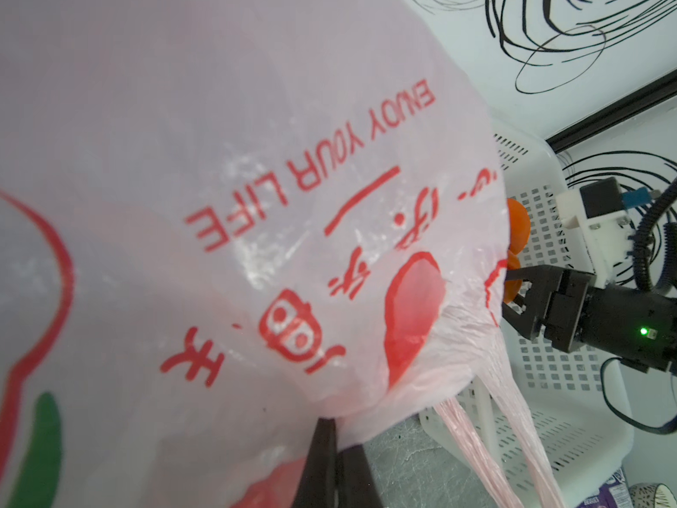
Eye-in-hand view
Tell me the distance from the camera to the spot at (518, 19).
It's 39.1 centimeters away.

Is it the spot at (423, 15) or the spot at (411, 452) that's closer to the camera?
That would be the spot at (411, 452).

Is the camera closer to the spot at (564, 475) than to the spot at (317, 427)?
nope

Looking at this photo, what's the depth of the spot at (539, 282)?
Around 26.4 centimeters.

